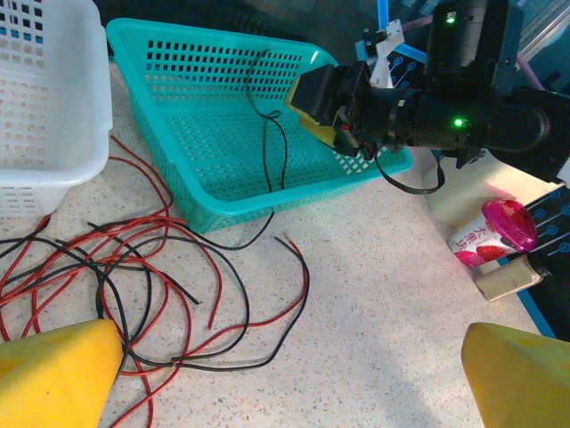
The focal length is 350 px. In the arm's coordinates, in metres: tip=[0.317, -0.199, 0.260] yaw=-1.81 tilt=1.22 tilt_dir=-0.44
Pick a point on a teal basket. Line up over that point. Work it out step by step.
Teal basket: pixel (184, 73)
Spot straight below the gripper: below the image
Error right in the image: about -0.060 m
Error up in the image: about 0.396 m
Image right, in the arm's axes = (cos(yaw), sin(yaw)) = (cos(-1.81), sin(-1.81)) = (-0.237, -0.972)
Image up, in the arm's axes = (-sin(yaw), cos(yaw)) = (0.972, -0.237)
Move = error right * image right + error up * image up = -0.060 * (-0.237, -0.972) + 0.396 * (0.972, -0.237) = (0.399, -0.036) m
New position = tip + move = (0.317, -0.199) + (0.399, -0.036) = (0.716, -0.235) m
Distance to move = sqrt(0.399^2 + (-0.036)^2) = 0.401 m
Lined up before the move (within 0.02 m)? 0.401 >= 0.02, so no
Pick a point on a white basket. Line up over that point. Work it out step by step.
White basket: pixel (56, 115)
Spot straight below the gripper: below the image
Error right in the image: about -0.167 m
Error up in the image: about 0.284 m
Image right, in the arm's axes = (cos(yaw), sin(yaw)) = (cos(-1.81), sin(-1.81)) = (-0.237, -0.972)
Image up, in the arm's axes = (-sin(yaw), cos(yaw)) = (0.972, -0.237)
Move = error right * image right + error up * image up = -0.167 * (-0.237, -0.972) + 0.284 * (0.972, -0.237) = (0.316, 0.095) m
New position = tip + move = (0.317, -0.199) + (0.316, 0.095) = (0.633, -0.104) m
Distance to move = sqrt(0.316^2 + 0.095^2) = 0.330 m
Lined up before the move (within 0.02 m)? 0.330 >= 0.02, so no
